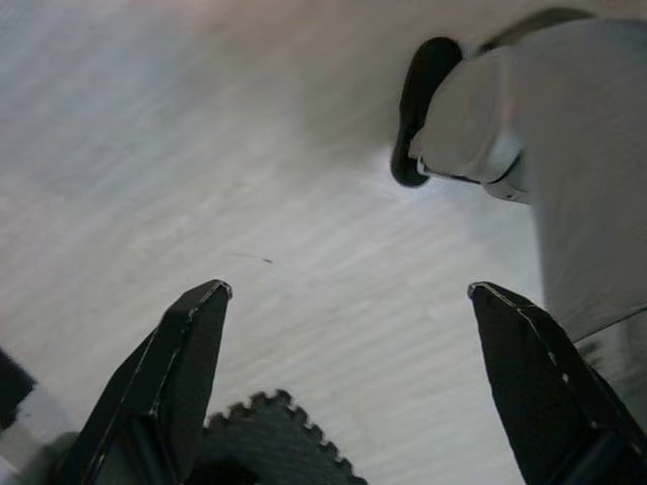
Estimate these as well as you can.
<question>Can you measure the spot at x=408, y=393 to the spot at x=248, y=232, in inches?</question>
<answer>roughly 15.4 inches</answer>
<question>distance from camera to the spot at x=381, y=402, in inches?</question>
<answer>roughly 28.2 inches</answer>
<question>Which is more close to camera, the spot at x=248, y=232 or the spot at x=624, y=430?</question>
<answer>the spot at x=624, y=430</answer>
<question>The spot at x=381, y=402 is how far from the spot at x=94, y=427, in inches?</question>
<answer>roughly 28.1 inches</answer>
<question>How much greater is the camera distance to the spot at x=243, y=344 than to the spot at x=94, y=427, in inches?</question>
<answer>roughly 24.3 inches</answer>
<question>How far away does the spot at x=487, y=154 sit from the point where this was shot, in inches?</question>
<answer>roughly 8.7 inches</answer>
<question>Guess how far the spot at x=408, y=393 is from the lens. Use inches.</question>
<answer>roughly 27.8 inches</answer>
